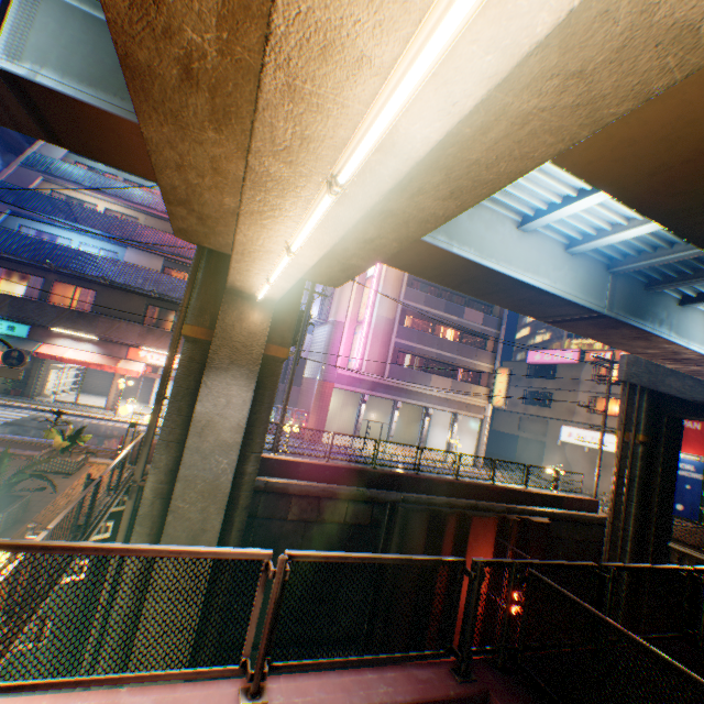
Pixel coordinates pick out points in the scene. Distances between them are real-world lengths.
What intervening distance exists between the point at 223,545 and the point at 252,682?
8.40 m

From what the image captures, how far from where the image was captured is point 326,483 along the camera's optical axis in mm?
14539

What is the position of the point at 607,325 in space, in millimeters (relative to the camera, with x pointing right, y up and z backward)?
(8009, 844, -11023)

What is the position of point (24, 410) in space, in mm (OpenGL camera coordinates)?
(-16473, -2962, -17719)

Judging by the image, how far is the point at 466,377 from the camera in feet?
105

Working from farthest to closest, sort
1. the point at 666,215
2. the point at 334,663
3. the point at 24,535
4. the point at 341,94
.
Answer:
1. the point at 24,535
2. the point at 666,215
3. the point at 334,663
4. the point at 341,94

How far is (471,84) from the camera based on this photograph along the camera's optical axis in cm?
242

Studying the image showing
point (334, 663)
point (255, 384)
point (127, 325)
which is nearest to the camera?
point (334, 663)

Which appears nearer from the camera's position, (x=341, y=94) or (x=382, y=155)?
(x=341, y=94)

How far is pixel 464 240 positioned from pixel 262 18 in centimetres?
652

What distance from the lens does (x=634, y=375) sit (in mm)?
18688

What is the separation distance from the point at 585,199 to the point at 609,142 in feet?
11.4

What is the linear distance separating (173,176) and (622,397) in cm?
2315

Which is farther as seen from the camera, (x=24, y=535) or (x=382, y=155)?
(x=24, y=535)

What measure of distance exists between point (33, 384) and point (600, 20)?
26671 mm

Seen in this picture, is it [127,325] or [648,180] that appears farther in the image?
[127,325]

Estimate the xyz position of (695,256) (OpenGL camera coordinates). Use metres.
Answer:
(8.36, 2.31, -8.56)

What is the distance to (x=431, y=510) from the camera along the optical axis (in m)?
15.6

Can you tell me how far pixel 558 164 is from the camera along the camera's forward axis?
4.92m

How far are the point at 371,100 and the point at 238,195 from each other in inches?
155

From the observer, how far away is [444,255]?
337 inches

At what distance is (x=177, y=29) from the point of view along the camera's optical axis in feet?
10.4

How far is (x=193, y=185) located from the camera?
5.97 metres
